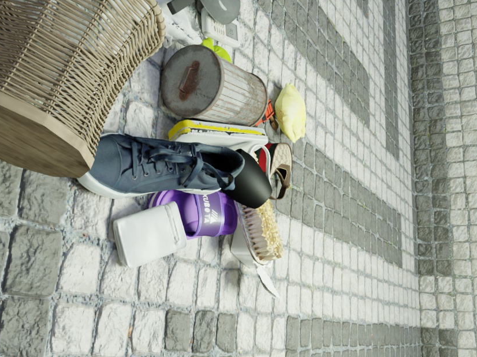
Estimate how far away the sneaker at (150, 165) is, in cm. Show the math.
Edges: (93, 163), (234, 180)
Actual span across the line of sight ≈ 22.1 cm
Span in the image = √((234 - 93)² + (180 - 163)²) = 142 px
Focal length ≈ 530 px
Distance = focal length · actual span / span in the image = 530 · 22.1 / 142 = 82.5 cm
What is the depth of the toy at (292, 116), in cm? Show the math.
Edges: (287, 83), (294, 142)
Actual span across the line of sight ≈ 15.8 cm
Span in the image = √((294 - 287)² + (142 - 83)²) = 59 px
Distance = focal length · actual span / span in the image = 530 · 15.8 / 59 = 141.9 cm
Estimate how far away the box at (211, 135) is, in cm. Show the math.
Edges: (169, 130), (268, 142)
Actual span across the line of sight ≈ 18.8 cm
Span in the image = √((268 - 169)² + (142 - 130)²) = 100 px
Distance = focal length · actual span / span in the image = 530 · 18.8 / 100 = 99.6 cm
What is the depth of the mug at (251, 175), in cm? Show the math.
Edges: (251, 155), (236, 201)
Actual span across the line of sight ≈ 9.2 cm
Span in the image = √((251 - 236)² + (201 - 155)²) = 48 px
Distance = focal length · actual span / span in the image = 530 · 9.2 / 48 = 101.6 cm
